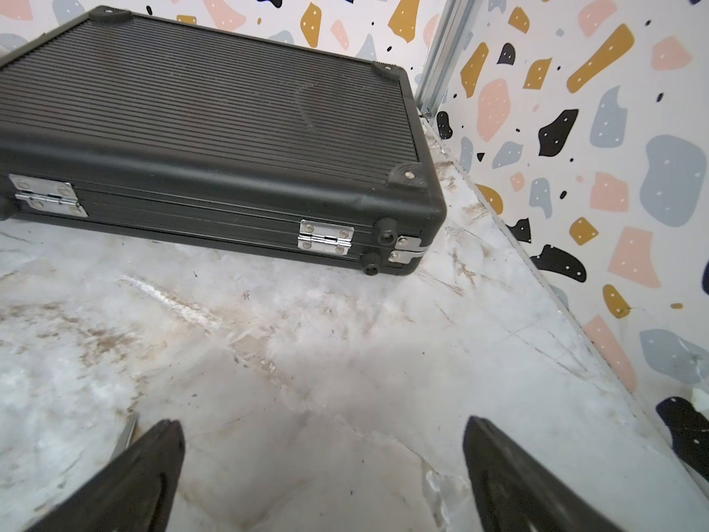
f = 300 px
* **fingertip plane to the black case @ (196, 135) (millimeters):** 126
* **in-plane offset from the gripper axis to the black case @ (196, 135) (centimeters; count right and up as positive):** -7.7, 7.3
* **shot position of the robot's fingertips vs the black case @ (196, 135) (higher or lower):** lower
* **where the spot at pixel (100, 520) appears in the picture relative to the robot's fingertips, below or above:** below
